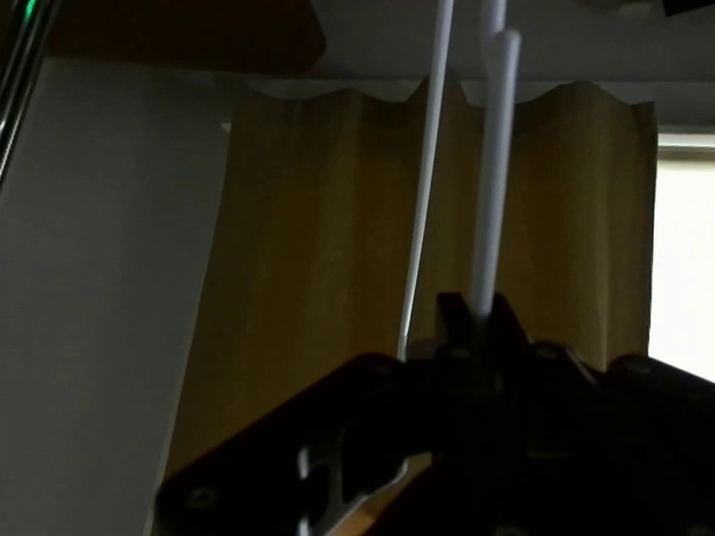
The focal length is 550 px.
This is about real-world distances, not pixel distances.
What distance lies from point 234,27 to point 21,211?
2.633ft

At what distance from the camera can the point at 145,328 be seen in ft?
4.445

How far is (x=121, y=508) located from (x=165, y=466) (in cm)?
22.2

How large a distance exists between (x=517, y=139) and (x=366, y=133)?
0.358 meters

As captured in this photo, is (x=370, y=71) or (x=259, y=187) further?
(x=370, y=71)

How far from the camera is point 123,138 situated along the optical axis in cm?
152.0

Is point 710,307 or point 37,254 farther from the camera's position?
point 37,254

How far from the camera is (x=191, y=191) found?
1441 millimetres

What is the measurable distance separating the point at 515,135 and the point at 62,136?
1.233m

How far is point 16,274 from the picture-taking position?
1452 millimetres

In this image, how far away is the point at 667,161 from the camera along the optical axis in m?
1.271

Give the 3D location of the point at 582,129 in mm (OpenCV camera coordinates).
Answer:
(496, -307, 1194)

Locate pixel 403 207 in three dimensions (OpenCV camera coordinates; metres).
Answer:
(0.103, -0.136, 1.216)

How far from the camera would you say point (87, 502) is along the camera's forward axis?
1253 millimetres

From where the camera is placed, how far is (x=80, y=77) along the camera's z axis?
1598mm

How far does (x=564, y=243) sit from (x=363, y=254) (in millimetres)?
432

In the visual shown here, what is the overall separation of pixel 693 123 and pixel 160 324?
1.359 metres

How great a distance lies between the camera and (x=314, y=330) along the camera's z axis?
1.117 metres

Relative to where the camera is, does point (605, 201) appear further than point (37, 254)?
No

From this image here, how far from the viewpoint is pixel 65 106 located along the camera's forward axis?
62.15 inches

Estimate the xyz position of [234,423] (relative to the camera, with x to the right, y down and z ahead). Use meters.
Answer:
(-0.243, 0.310, 1.091)
